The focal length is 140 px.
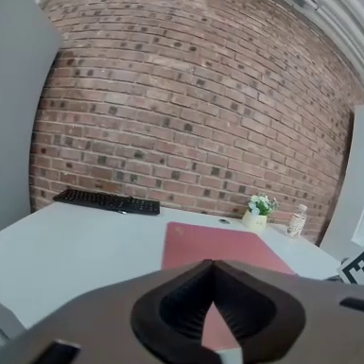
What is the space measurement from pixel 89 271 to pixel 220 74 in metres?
0.906

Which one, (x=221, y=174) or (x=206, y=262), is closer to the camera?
(x=206, y=262)

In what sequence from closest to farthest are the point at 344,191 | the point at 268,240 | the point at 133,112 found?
the point at 268,240 < the point at 133,112 < the point at 344,191

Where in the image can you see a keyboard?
[107, 202]

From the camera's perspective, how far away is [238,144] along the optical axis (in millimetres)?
695

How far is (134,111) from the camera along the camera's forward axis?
63.8 centimetres

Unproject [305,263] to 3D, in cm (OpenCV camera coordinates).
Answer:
(44.1, 30.0, 34.7)

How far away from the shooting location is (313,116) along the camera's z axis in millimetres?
684

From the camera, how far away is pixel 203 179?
71.5 centimetres

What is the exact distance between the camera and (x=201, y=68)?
0.613 m

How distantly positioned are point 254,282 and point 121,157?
2.338 ft

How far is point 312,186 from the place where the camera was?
77.7 centimetres

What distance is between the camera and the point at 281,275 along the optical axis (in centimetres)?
6.1

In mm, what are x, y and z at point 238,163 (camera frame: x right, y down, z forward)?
(298, -100, 713)

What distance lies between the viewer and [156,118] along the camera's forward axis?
650 mm

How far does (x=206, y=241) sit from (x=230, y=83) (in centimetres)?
75.6

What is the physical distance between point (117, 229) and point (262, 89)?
0.952 meters

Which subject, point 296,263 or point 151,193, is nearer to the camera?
point 296,263
